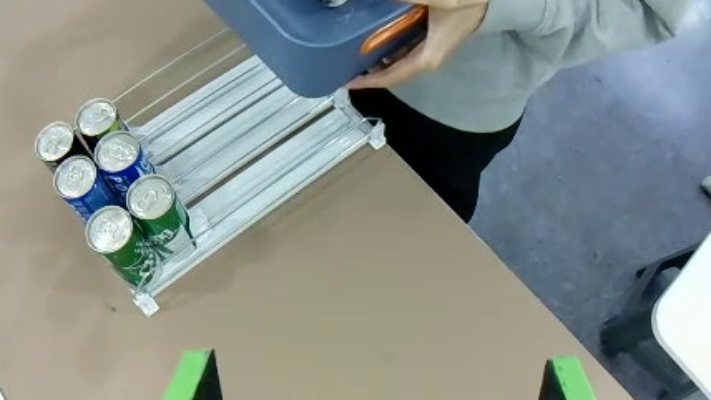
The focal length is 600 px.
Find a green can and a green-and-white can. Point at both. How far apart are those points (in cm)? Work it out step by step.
Green can: at (113, 236), depth ≈ 57.0 cm
Green-and-white can: at (155, 203), depth ≈ 58.9 cm
Offset across the image ≈ 5.2 cm
Depth offset = 58.9 − 57.0 = 1.9 cm
Distance = √(offset across the image² + depth offset²) = √(5.2² + 1.9²) = 5.5 cm
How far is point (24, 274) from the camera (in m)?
0.688
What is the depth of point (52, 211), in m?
0.726
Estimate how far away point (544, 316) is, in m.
0.709
